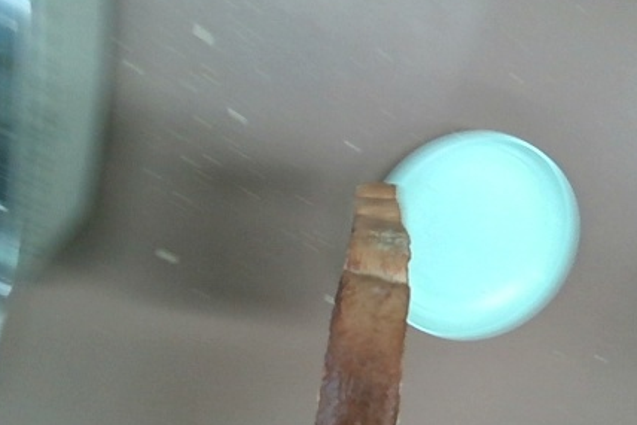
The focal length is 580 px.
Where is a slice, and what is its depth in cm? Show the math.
Location: (357, 404)
Opposite edges: (330, 331), (402, 342)
Span in the image = sqrt((402 - 330)^2 + (342 - 331)^2) = 73 px
Real span: about 1.7 cm
Depth = focal length * real span / span in the image = 580 * 1.7 / 73 = 13.5 cm
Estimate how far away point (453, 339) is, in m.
0.591
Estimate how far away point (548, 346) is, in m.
0.622
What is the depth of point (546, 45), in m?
0.506
